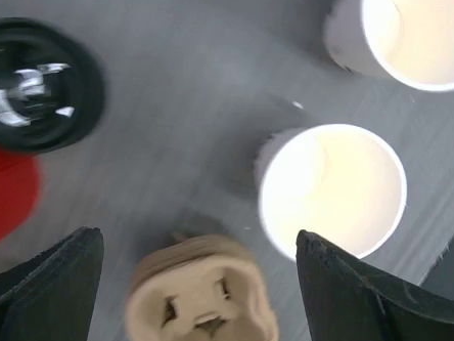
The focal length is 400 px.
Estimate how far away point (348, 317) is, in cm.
9.6
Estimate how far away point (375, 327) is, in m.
0.081
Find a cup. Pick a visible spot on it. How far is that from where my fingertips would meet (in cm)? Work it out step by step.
Where the fingertips would meet: pixel (198, 235), depth ≈ 14.9 cm
Cup: pixel (332, 199), depth ≈ 28.4 cm
Forward = object depth - fingertip depth = 28.4 - 14.9 = 13.5 cm
Right of the fingertips ≈ 9.2 cm
Down from the fingertips ≈ -0.9 cm
Total distance = √(forward² + right² + down²) = √(13.5² + 9.2² + (-0.9)²) = 16.4 cm
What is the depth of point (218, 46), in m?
0.320
